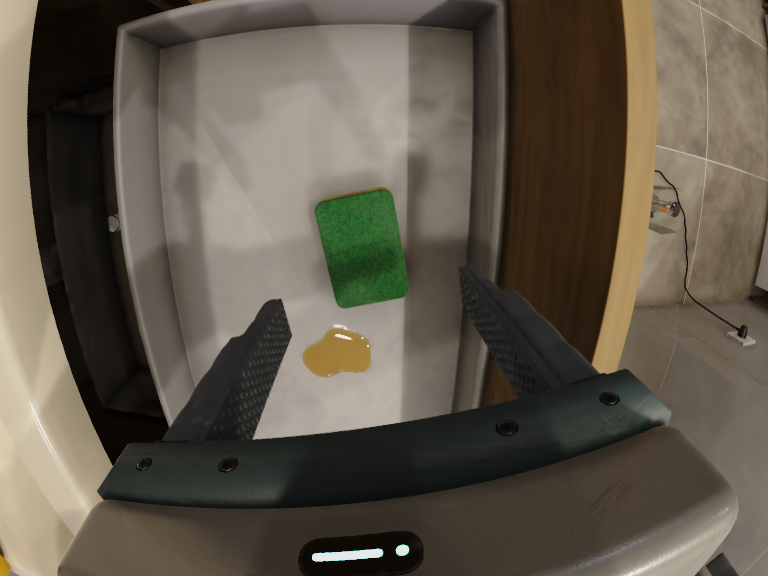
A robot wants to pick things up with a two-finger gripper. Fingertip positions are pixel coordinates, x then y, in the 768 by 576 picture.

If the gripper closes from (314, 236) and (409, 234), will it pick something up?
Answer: Yes

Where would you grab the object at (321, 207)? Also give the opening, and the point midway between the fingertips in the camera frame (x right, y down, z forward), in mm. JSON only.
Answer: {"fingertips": [[316, 254], [411, 235]], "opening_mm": 87, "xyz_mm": [-18, -38, 332]}

